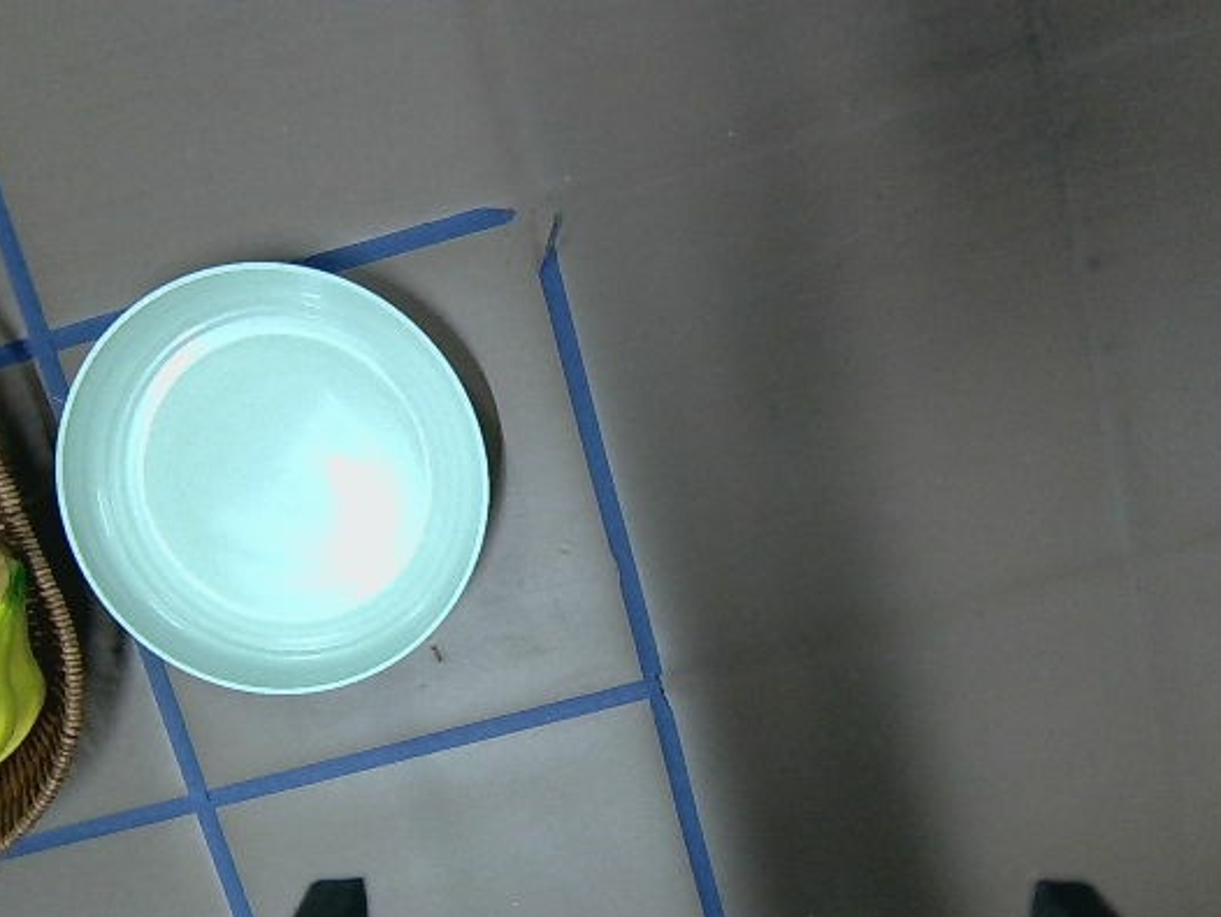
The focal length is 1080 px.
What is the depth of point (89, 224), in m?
0.491
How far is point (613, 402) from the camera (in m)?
0.505
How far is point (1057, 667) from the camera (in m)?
0.530
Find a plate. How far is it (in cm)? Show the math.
Pixel: (272, 463)
Opposite edges: (116, 322), (427, 634)
Apparent span = sqrt((427 - 116)^2 + (634 - 322)^2) = 441 px
Physical span: about 19.6 cm
Distance = focal length * physical span / apparent span = 1080 * 19.6 / 441 = 48.0 cm
